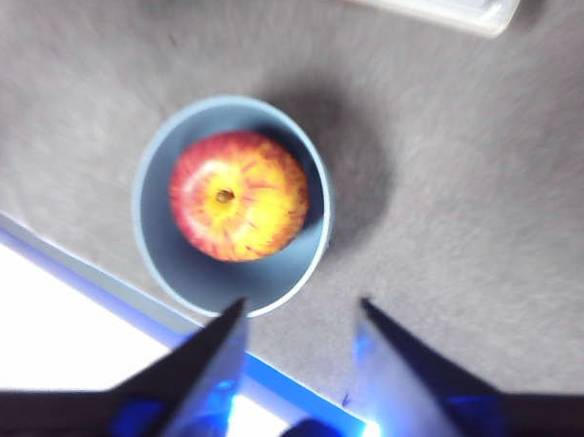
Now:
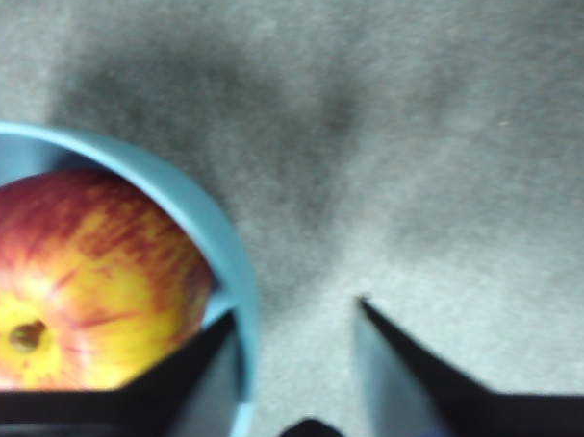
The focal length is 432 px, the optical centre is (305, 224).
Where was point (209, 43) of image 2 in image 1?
[329, 89]
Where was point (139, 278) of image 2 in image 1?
[282, 174]
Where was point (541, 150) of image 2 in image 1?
[506, 149]
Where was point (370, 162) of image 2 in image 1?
[408, 153]
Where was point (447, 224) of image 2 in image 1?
[451, 192]
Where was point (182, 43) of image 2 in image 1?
[316, 89]
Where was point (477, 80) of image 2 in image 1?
[469, 110]
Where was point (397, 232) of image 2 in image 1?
[421, 196]
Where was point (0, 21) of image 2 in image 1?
[225, 75]
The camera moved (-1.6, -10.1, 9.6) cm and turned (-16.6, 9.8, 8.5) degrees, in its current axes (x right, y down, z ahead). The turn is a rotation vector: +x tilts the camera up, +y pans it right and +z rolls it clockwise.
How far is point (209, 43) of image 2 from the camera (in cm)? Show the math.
Same point in image 1: (329, 89)
Lens distortion: small
Corrected for the turn = (329, 89) rotated by (16.6, -9.8, -8.5) degrees = (219, -66)
Shift in y = -66 - 43 = -109 px
Pixels from centre = -66 - 224 = -290 px
Depth = (focal length * move down - pixels from centre * move ahead) / shift = (432 * (-10.1) - (-290) * 9.6) / (-109) = (-4363.2 - (-2784)) / (-109) = -1579.2 / (-109) = 14.5 cm
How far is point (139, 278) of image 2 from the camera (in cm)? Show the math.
Same point in image 1: (282, 174)
Lens distortion: small
Corrected for the turn = (282, 174) rotated by (16.6, -9.8, -8.5) degrees = (183, 46)
Shift in y = 46 - 278 = -232 px
Pixels from centre = 46 - 224 = -178 px
Depth = (focal length * move down - pixels from centre * move ahead) / shift = (432 * (-10.1) - (-178) * 9.6) / (-232) = (-4363.2 - (-1708.8)) / (-232) = -2654.4 / (-232) = 11.4 cm
